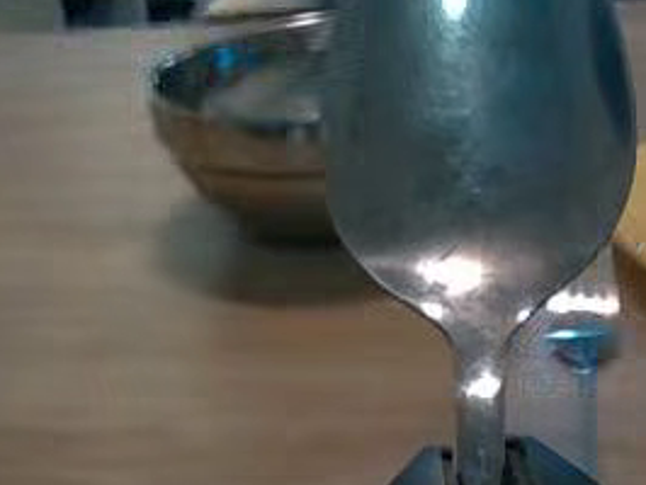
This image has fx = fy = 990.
Q1. Looking at this photo, what's the depth of pixel (443, 229)?
(A) 11.8 cm
(B) 6.6 cm
A1. (A)

Q2. Of pixel (66, 311) and pixel (273, 442), which sits deeper in the scene?
(A) pixel (66, 311)
(B) pixel (273, 442)
A2. (A)

Q3. Quick one: pixel (333, 187) nearer the lens than pixel (95, 345)?
(A) No
(B) Yes
A3. (B)

Q4. how far apart pixel (273, 442) and pixel (443, 229)
(A) 33.2 cm
(B) 20.8 cm
A4. (B)

Q5. Checking: how far is pixel (455, 275) from my camera right now?
(A) 23.0 cm
(B) 87.2 cm
(C) 44.8 cm
(D) 11.8 cm
A5. (D)

Q6. Range to pixel (411, 229)?
(A) 12.0 cm
(B) 8.5 cm
A6. (A)

Q7. Give the 3D distance separating pixel (95, 345) and pixel (333, 187).
(A) 28.1 cm
(B) 15.5 cm
A7. (A)

